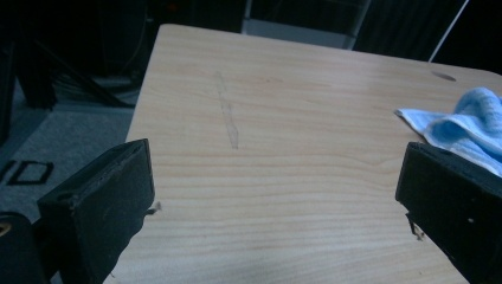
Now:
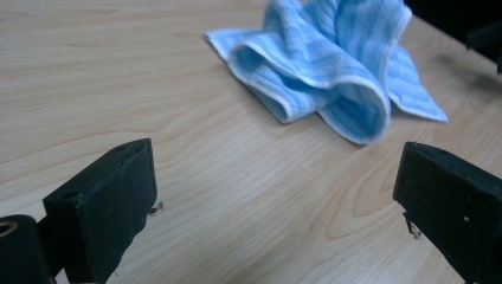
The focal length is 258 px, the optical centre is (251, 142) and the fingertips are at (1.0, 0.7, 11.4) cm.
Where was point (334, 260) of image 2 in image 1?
out of view
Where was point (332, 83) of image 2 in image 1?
out of view
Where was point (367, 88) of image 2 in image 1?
out of view
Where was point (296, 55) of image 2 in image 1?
[500, 134]
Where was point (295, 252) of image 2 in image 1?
out of view
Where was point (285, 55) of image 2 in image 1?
[487, 134]
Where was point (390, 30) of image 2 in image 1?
out of view
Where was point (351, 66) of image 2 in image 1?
out of view
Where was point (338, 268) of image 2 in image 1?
out of view
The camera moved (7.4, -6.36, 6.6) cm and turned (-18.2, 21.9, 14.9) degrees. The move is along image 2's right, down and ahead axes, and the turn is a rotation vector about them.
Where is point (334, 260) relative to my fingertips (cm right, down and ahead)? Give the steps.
Match in image 1: out of view, so can't triangulate
Depth ≈ 14.5 cm
Right of the camera = (x - centre x) * depth / focal length = (334 - 251) * 14.5 / 258 = 4.7 cm
Down from the camera = (y - centre y) * depth / focal length = (260 - 142) * 14.5 / 258 = 6.6 cm
Offset = (right, down, depth) - fingertips = (4.7, 6.6, 14.5) - (1.0, 0.7, 11.4) = (3.7, 5.9, 3.1) cm
Between the fingers? no
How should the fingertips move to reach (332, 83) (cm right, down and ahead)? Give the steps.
Match in image 1: out of view, so can't triangulate
Depth ≈ 19.6 cm
Right of the camera = (x - centre x) * depth / focal length = (332 - 251) * 19.6 / 258 = 6.2 cm
Down from the camera = (y - centre y) * depth / focal length = (83 - 142) * 19.6 / 258 = -4.5 cm
Offset = (right, down, depth) - fingertips = (6.2, -4.5, 19.6) - (1.0, 0.7, 11.4) = (5.2, -5.2, 8.2) cm
Between the fingers? no
